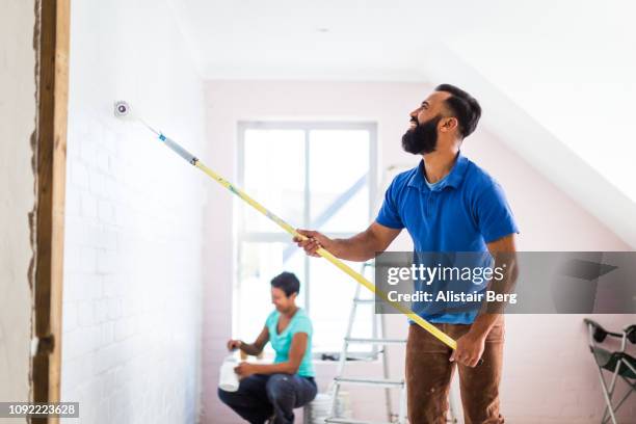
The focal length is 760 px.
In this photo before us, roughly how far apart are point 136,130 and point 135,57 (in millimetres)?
304

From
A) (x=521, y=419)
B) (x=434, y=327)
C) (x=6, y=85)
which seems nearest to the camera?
(x=6, y=85)

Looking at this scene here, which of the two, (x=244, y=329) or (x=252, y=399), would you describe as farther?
(x=244, y=329)

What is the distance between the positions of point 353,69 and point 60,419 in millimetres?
3791

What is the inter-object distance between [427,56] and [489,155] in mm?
904

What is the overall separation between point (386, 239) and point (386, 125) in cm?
260

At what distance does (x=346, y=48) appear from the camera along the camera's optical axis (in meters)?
4.96

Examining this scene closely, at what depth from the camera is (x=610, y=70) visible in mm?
4277

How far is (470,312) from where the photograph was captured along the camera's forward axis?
2602 millimetres

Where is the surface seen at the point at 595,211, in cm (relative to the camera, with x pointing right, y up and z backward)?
(192, 0, -523)

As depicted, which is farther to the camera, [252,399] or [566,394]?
[566,394]

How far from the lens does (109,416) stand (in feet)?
9.02

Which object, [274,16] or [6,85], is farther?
[274,16]

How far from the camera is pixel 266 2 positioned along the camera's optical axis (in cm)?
411

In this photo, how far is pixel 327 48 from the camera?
4969 millimetres

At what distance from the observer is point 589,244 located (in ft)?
17.8

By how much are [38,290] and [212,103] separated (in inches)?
143

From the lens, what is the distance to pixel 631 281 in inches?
208

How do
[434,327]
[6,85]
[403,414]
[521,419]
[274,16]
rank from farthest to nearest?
1. [521,419]
2. [274,16]
3. [403,414]
4. [434,327]
5. [6,85]

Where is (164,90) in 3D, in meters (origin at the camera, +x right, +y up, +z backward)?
(-0.77, 0.61, -3.82)

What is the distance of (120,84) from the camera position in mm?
2854

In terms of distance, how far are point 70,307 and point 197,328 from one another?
3.02m

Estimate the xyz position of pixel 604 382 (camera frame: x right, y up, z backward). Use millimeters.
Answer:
(1861, -1111, -4918)
